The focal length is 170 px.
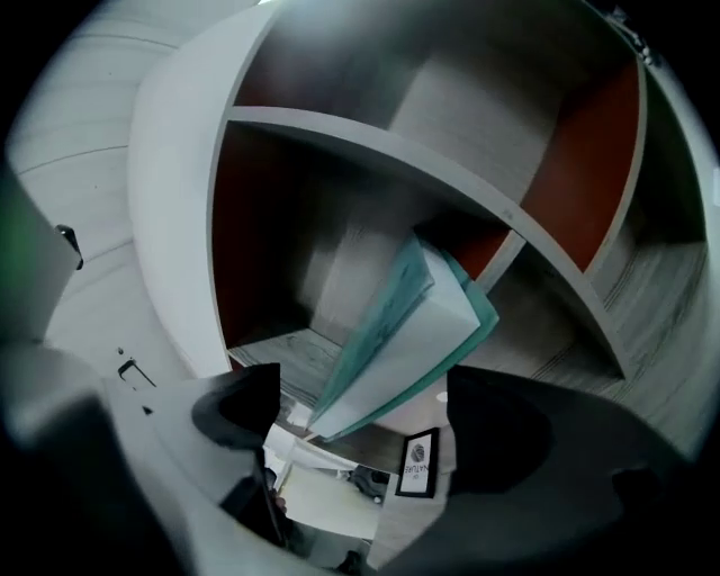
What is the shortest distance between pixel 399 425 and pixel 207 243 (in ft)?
2.048

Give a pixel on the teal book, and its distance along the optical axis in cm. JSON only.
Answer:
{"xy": [407, 336], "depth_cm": 6.8}

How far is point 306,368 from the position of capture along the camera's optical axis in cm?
25.9

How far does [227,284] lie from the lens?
0.586 feet

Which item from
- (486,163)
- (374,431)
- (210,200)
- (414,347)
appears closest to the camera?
(414,347)

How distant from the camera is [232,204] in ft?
0.437

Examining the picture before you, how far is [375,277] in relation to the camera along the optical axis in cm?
24.0

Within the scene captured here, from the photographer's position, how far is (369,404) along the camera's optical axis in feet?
0.337

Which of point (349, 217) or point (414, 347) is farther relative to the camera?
point (349, 217)

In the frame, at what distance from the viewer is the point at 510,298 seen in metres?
0.193

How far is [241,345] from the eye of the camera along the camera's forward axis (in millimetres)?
240

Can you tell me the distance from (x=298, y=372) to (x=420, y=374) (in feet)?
0.773

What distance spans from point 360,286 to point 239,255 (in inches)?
6.63

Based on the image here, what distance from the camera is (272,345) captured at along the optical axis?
267mm

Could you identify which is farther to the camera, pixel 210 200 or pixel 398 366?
pixel 210 200

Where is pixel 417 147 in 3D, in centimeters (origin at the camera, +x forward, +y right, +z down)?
(6.4, 2.7, -6.4)

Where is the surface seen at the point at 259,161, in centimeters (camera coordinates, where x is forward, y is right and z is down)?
(13.1, -9.9, -12.3)

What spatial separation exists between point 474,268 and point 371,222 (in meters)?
0.149
